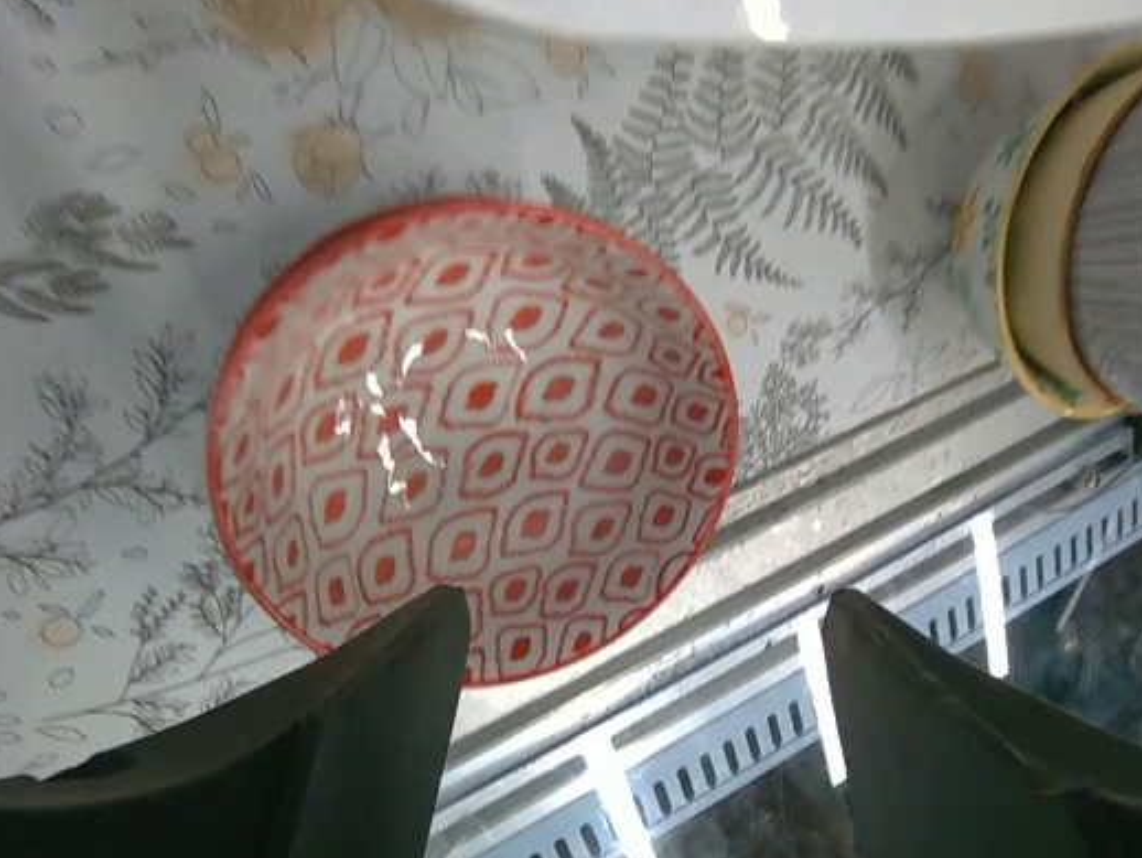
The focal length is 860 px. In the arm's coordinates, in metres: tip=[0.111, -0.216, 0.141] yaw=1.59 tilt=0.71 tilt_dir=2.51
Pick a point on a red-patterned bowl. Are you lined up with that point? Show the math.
Red-patterned bowl: at (475, 398)
Spot straight below the gripper: (470, 456)
Gap right in the image ≈ 0.002 m
Gap up in the image ≈ 0.016 m
Image right, in the arm's axes = (cos(yaw), sin(yaw)) = (cos(1.59), sin(1.59)) = (-0.019, 1.000)
Image up, in the arm's axes = (-sin(yaw), cos(yaw)) = (-1.000, -0.019)
Move = gap right × image right + gap up × image up = 0.002 × (-0.019, 1.000) + 0.016 × (-1.000, -0.019) = (-0.016, 0.002) m
Goal = tip + move = (0.111, -0.216) + (-0.016, 0.002) = (0.095, -0.214) m
Length of the move = √((-0.016)² + 0.002²) = 0.016 m
Lined up (within 0.02 m)? 0.016 < 0.02, so yes
